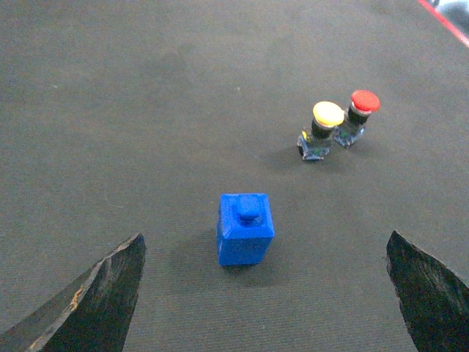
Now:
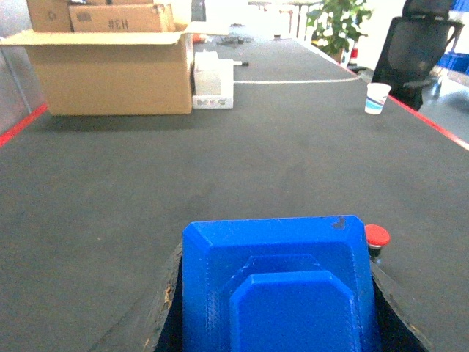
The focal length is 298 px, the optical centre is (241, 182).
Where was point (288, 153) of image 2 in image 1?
[277, 23]
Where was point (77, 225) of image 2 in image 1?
[26, 69]
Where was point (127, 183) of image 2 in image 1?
[87, 32]
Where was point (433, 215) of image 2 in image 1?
[419, 99]
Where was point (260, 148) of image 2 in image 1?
[246, 13]
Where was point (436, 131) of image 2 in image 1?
[437, 21]
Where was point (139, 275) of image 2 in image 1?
[105, 125]
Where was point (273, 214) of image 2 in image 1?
[256, 81]
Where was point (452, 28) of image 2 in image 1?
out of view
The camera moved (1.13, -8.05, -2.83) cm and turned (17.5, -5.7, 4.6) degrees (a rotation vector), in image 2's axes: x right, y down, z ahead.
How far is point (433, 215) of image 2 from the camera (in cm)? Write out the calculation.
In image 1: (419, 99)
Lens distortion: small
Corrected for the turn = (419, 99) rotated by (-17.5, 5.7, -4.6) degrees = (449, 174)
Disparity in y = 174 − 215 = -41 px
Pixels from centre = 174 − 182 = -8 px
Depth = (focal length × move down − pixels from centre × move ahead) ÷ disparity = (298 × (-8.05) − (-8) × (-2.83)) ÷ (-41) = (-2398.9 − 22.64) ÷ (-41) = -2421.54 ÷ (-41) = 59.1 cm
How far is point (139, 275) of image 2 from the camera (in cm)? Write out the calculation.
In image 1: (105, 125)
Lens distortion: small
Corrected for the turn = (105, 125) rotated by (-17.5, 5.7, -4.6) degrees = (140, 227)
Disparity in y = 227 − 275 = -48 px
Pixels from centre = 227 − 182 = 45 px
Depth = (focal length × move down − pixels from centre × move ahead) ÷ disparity = (298 × (-8.05) − 45 × (-2.83)) ÷ (-48) = (-2398.9 − (-127.35)) ÷ (-48) = -2271.55 ÷ (-48) = 47.3 cm
